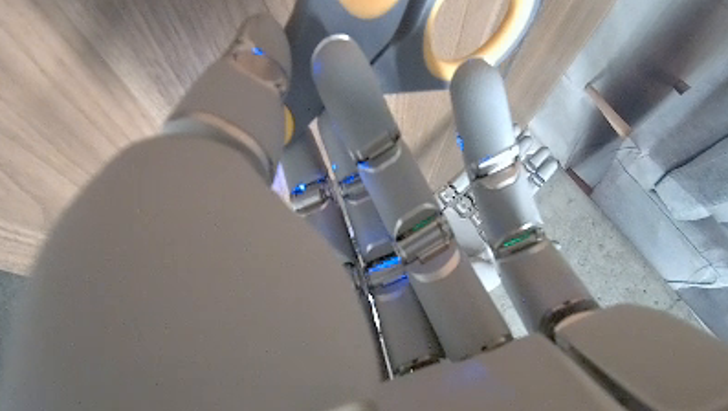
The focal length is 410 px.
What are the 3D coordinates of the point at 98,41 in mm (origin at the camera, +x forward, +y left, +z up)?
(164, 102, 56)

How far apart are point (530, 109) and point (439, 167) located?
11.71 inches

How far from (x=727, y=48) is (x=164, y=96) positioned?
0.739 meters

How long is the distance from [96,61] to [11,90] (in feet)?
0.099

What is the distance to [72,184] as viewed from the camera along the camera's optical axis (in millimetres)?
204

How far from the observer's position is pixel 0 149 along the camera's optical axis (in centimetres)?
16.8

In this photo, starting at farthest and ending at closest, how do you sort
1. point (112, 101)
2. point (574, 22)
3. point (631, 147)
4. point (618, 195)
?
point (618, 195) > point (631, 147) > point (574, 22) > point (112, 101)

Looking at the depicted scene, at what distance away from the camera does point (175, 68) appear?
198mm

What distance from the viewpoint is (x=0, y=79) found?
0.151 metres

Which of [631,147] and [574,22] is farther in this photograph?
[631,147]

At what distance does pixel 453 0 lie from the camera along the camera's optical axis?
0.330m

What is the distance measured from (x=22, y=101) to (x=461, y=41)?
1.086 feet

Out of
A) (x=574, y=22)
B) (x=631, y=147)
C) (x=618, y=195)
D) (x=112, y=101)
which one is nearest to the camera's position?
(x=112, y=101)

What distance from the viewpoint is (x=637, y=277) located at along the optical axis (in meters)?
0.990

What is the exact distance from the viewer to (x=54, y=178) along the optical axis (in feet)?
0.639

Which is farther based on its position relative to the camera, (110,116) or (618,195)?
(618,195)

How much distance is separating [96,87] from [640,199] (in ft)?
3.202

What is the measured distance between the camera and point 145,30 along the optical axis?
17.4cm

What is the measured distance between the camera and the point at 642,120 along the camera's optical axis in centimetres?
76.4

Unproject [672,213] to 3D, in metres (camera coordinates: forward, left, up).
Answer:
(0.816, -0.611, -0.018)

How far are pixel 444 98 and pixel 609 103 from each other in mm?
503

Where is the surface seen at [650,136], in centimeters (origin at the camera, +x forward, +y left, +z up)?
(76.9, -52.4, 11.2)

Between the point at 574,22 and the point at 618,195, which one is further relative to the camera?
the point at 618,195
